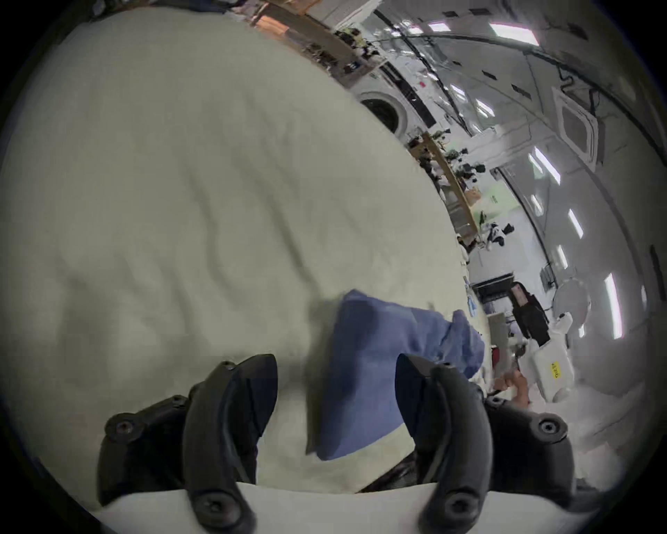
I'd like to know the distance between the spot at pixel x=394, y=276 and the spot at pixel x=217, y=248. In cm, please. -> About 22.3 cm.
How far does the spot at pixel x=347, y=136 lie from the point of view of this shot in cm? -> About 33.0 cm.
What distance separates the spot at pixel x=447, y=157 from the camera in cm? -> About 431.3 cm.
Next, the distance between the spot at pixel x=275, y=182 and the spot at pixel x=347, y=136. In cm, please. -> About 25.4 cm.
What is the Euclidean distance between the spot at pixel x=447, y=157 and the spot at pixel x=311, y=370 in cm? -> About 608.5 cm.
